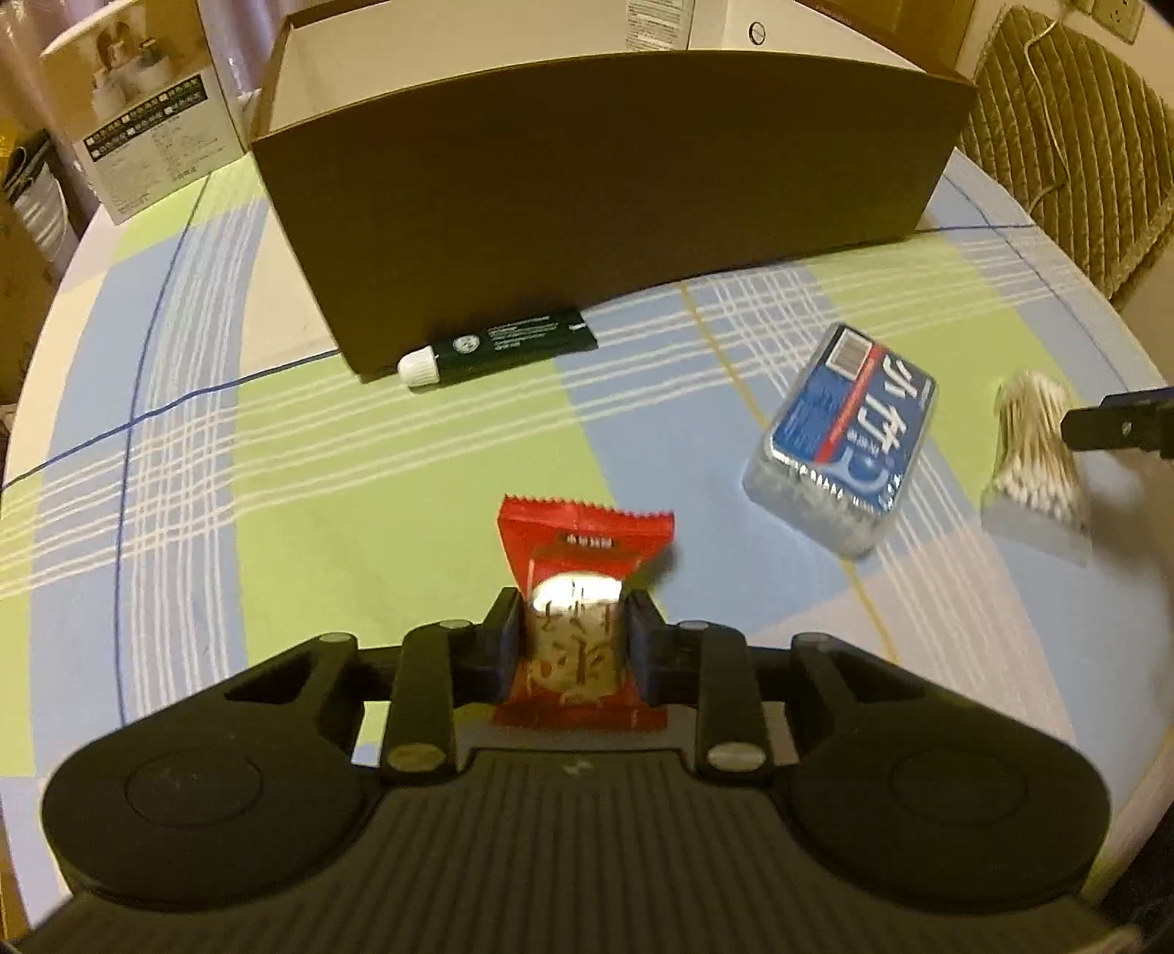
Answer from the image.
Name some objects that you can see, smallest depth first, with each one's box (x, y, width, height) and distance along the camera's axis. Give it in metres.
- brown cardboard box: [252, 0, 722, 374], 0.152 m
- blue plastic-wrapped pack: [743, 324, 194, 233], 0.168 m

